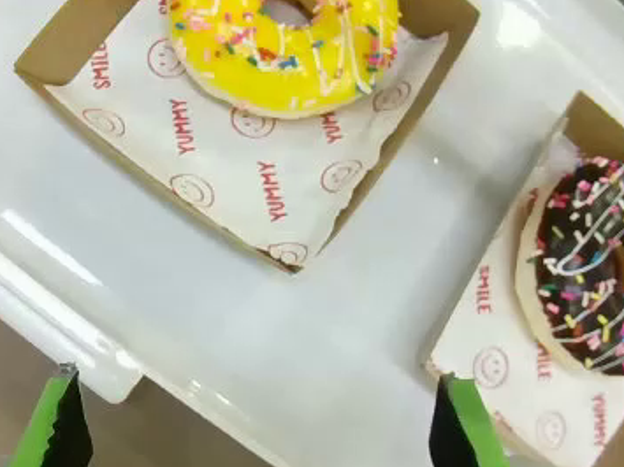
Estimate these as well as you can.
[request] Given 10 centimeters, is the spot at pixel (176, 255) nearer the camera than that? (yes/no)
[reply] no
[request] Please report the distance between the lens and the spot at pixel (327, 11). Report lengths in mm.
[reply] Approximately 239 millimeters.
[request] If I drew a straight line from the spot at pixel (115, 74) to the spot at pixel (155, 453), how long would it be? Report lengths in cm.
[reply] The distance is about 15.3 centimeters.
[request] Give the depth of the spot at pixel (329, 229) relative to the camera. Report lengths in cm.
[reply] Looks like 24.3 centimeters.
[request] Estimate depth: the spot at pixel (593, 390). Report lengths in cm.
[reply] Maybe 27.6 centimeters.
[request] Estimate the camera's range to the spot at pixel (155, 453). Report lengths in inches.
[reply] Depth: 9.3 inches.
